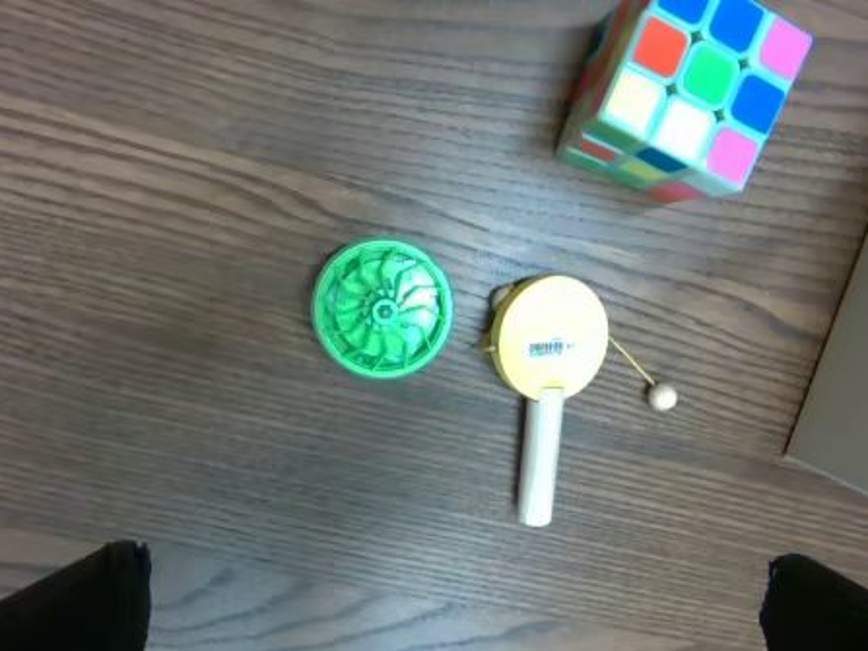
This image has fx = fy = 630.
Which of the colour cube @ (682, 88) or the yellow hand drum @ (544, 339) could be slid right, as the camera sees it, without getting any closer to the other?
The colour cube
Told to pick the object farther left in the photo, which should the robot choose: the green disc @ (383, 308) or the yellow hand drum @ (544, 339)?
The green disc
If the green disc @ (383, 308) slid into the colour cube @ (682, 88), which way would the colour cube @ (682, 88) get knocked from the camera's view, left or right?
Right
